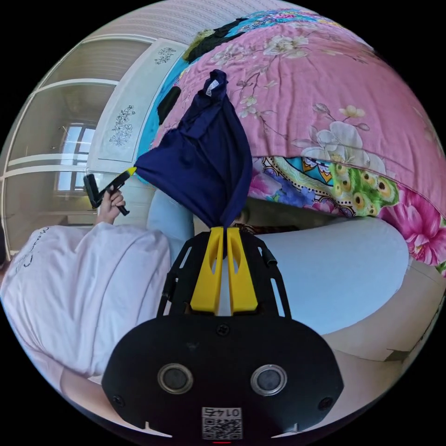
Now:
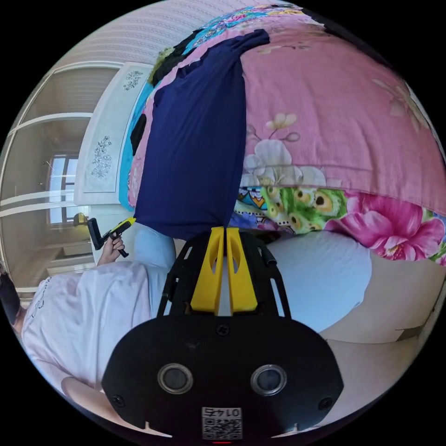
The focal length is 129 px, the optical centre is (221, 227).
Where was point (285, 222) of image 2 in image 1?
[347, 202]
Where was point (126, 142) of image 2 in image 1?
[151, 114]
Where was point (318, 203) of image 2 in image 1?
[380, 187]
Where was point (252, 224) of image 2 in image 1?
[309, 201]
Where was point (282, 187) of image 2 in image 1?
[350, 167]
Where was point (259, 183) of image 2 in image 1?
[329, 158]
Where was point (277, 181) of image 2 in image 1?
[347, 160]
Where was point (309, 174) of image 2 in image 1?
[374, 161]
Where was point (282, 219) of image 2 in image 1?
[345, 198]
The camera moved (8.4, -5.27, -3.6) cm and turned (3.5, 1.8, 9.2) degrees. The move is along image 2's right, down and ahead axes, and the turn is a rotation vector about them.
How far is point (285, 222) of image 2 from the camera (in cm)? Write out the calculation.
Same point in image 1: (347, 202)
Lens distortion: too large to triangulate
Estimated depth ≈ 18.7 cm
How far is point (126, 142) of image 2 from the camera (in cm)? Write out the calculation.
Same point in image 1: (151, 114)
Lens distortion: too large to triangulate
Estimated depth ≈ 86.9 cm
